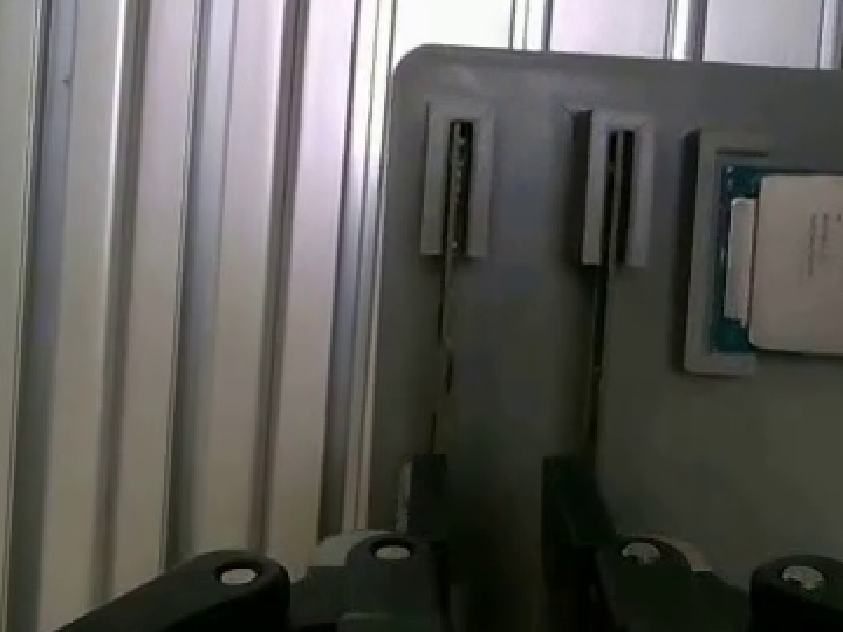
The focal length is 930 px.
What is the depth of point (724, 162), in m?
0.220
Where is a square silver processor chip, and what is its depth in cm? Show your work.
Position in the image: (832, 244)
Endpoints: (826, 354), (837, 177)
Span in the image = √((837 - 826)² + (354 - 177)²) = 177 px
True span ≈ 4.2 cm
Distance = focal length · true span / span in the image = 930 · 4.2 / 177 = 22.1 cm
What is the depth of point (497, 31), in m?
0.234
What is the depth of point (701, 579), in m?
0.102
